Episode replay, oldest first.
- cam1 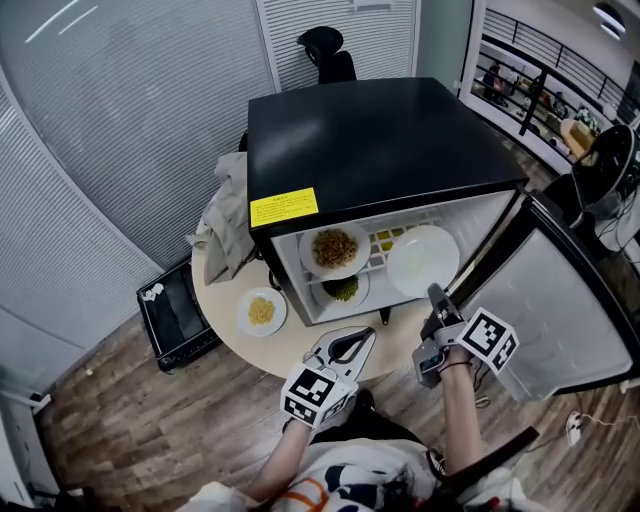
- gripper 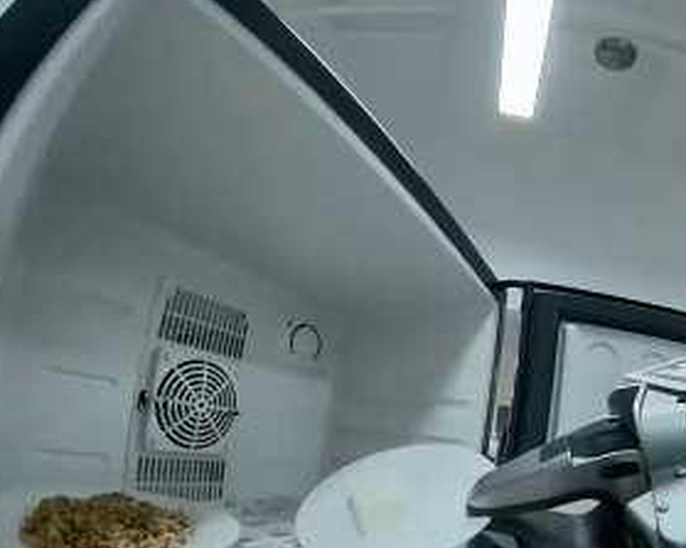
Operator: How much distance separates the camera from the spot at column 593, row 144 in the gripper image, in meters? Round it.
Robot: 2.46 m.
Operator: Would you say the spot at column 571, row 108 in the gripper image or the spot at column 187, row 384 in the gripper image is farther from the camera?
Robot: The spot at column 571, row 108 in the gripper image.
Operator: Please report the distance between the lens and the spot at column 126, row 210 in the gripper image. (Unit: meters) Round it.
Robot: 0.31 m.
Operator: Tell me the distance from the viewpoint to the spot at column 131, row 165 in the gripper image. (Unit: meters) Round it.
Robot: 0.25 m.
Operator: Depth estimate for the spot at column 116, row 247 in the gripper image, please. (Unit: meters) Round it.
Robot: 0.31 m.
